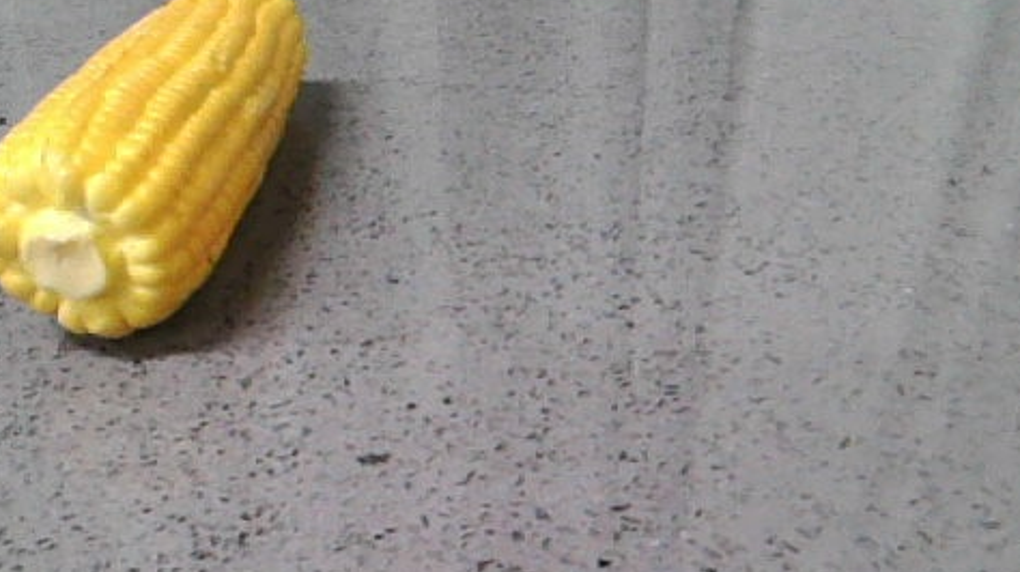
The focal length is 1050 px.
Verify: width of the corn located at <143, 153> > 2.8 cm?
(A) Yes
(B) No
(A) Yes
